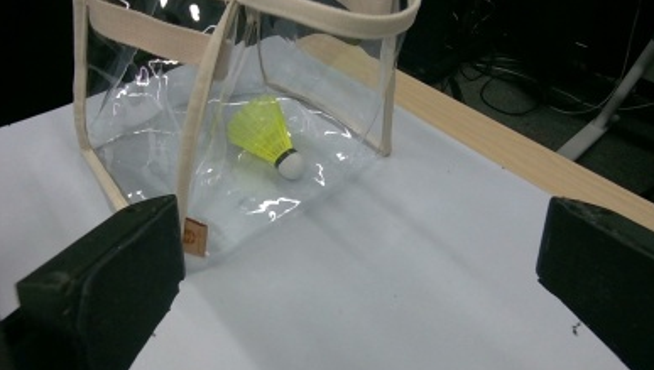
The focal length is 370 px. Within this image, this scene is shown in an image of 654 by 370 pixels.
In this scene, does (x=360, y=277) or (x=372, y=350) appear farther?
(x=360, y=277)

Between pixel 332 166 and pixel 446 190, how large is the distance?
4.59 inches

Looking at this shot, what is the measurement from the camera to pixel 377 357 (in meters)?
0.251

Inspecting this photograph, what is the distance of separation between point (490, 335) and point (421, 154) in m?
0.194

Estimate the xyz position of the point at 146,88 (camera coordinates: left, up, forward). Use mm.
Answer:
(196, 105, 399)

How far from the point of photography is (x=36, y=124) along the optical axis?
412 millimetres

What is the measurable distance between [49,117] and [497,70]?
5.982ft

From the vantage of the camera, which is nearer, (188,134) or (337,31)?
(337,31)

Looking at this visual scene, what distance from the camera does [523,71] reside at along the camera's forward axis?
1.747m

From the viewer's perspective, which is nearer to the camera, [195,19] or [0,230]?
[195,19]

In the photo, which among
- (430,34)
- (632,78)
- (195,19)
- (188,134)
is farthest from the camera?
(430,34)

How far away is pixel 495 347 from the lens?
0.844 ft

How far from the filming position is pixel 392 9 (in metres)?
0.256

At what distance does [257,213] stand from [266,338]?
0.373 ft

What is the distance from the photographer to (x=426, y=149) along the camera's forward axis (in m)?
0.400

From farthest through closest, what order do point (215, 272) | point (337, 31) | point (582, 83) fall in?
point (582, 83)
point (215, 272)
point (337, 31)

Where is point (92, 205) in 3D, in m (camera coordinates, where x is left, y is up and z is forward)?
(0.215, -0.019, 0.336)

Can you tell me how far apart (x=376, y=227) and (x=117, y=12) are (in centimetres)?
25.7

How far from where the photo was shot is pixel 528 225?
1.086 ft

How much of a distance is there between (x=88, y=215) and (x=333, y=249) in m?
0.222

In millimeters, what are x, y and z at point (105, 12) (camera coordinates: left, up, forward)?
(156, 121, 257)

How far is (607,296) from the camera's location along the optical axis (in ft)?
0.235

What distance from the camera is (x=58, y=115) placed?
1.392 feet
